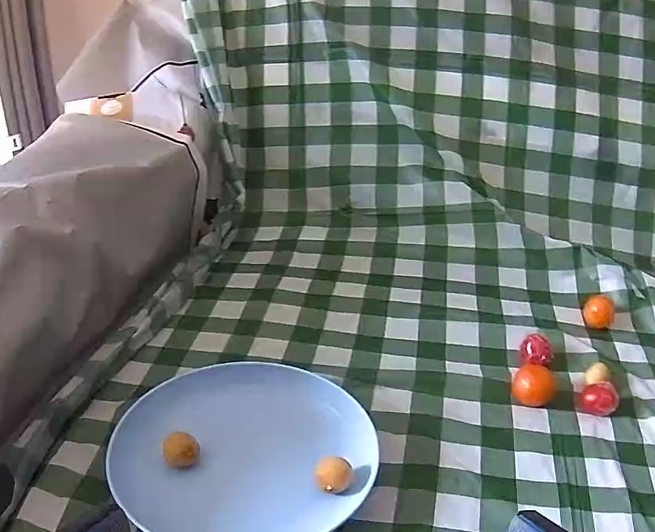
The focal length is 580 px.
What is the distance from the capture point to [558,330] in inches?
22.44

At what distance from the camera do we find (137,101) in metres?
0.764

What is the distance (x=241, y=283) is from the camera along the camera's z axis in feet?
2.133

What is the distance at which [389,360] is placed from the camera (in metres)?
0.534

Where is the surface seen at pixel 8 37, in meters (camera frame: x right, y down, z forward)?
(-0.570, -0.447, 0.897)

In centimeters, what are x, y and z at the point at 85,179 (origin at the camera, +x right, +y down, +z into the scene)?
(-23.4, -9.2, 53.2)

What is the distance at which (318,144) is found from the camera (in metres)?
0.764

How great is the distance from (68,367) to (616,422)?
50.3 centimetres

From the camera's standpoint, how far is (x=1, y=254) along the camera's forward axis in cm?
42.6

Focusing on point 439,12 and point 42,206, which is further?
point 439,12

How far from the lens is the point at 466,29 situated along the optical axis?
690 mm

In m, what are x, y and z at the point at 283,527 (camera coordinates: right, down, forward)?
(-0.029, 0.171, 0.354)

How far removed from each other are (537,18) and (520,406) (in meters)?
0.495

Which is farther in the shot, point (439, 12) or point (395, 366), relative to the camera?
point (439, 12)

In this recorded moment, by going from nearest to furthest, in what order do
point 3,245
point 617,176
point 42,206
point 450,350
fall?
1. point 3,245
2. point 42,206
3. point 450,350
4. point 617,176

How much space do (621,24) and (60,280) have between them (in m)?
0.715

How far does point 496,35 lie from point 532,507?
0.566m

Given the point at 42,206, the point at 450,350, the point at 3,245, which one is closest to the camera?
the point at 3,245

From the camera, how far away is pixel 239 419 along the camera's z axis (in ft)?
1.476

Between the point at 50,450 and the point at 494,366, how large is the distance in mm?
399

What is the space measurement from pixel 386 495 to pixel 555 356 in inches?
9.60

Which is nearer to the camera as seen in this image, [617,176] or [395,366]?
[395,366]

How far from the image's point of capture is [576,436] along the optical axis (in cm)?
43.9
